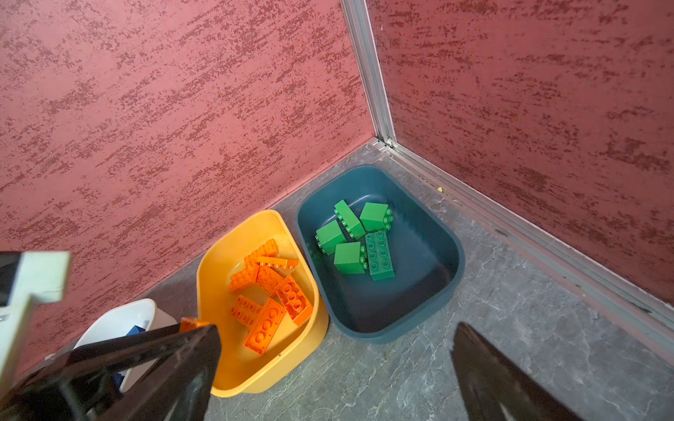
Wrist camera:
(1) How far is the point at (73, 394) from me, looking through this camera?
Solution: about 13.2 cm
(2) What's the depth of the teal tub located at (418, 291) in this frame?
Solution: about 30.3 cm
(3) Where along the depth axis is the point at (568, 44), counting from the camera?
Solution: about 21.0 cm
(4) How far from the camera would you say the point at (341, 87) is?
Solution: about 50.9 cm
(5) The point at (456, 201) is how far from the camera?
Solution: about 39.8 cm
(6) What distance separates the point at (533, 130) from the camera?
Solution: about 27.8 cm
